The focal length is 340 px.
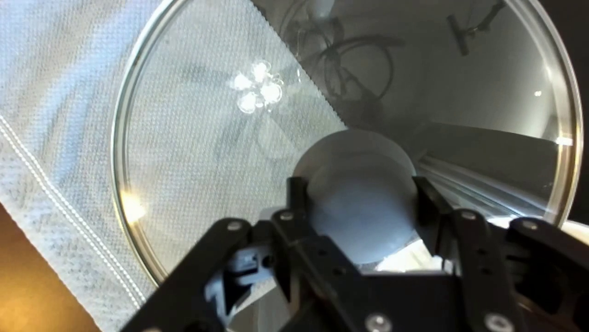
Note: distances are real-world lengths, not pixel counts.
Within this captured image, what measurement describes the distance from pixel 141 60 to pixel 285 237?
0.134 metres

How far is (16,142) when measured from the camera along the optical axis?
35.7 cm

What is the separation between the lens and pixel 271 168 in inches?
12.63

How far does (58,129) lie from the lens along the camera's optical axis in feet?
1.139

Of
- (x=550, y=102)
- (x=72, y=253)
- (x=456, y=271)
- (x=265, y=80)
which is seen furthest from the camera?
(x=72, y=253)

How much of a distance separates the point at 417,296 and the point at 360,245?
58 millimetres

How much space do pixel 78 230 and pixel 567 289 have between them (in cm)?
39.9

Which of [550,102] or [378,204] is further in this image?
[550,102]

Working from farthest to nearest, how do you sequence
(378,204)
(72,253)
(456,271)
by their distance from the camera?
(72,253), (378,204), (456,271)

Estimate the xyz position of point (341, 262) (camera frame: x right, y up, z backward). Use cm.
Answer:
(1.2, -2.6, -9.2)

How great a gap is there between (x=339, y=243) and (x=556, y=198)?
14.4 cm

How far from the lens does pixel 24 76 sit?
350mm

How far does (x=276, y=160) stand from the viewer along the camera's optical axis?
0.319m

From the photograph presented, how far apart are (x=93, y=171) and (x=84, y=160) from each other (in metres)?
0.015

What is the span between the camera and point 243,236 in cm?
11.2

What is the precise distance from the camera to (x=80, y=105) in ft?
1.123

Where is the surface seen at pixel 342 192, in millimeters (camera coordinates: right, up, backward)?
(20, -11, -144)

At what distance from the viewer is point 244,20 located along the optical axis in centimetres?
30.9

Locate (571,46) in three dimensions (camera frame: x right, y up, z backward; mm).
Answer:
(224, 98, -275)

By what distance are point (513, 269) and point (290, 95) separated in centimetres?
23.3

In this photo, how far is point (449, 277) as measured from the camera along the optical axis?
0.097 meters

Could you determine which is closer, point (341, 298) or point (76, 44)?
point (341, 298)

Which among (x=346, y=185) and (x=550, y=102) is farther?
(x=550, y=102)
